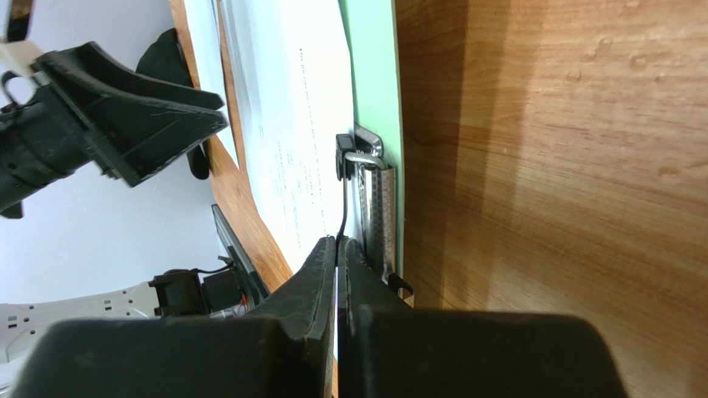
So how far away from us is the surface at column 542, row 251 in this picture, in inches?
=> 4.1 inches
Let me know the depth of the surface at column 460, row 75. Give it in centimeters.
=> 11.4 centimeters
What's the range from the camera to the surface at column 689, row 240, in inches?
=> 2.9 inches
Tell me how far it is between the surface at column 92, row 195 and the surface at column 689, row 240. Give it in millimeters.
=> 924 millimeters
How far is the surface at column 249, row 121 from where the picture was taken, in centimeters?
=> 35.5 centimeters
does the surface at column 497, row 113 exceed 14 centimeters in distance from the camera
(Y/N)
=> N
